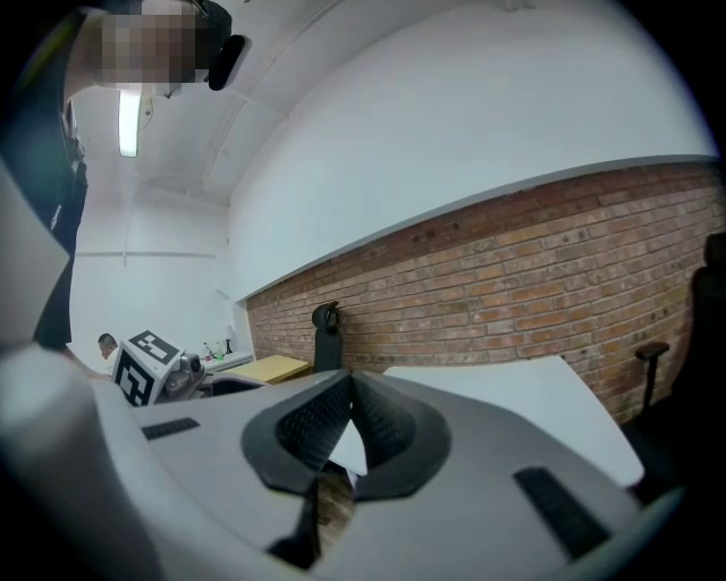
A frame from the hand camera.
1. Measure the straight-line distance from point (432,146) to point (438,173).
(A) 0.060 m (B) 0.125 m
B
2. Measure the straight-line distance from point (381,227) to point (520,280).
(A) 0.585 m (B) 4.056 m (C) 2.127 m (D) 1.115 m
A
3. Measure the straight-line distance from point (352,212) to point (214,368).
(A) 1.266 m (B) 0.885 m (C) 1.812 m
C
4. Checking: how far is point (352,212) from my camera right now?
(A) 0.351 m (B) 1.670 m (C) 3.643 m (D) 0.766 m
D
